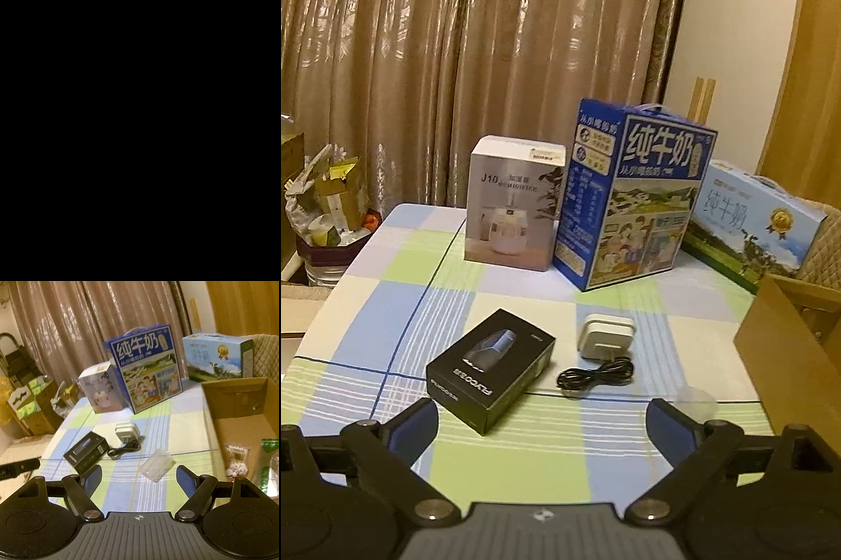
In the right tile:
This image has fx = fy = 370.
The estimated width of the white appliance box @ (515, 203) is 13.6 centimetres.
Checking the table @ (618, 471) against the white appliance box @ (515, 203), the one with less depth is the table.
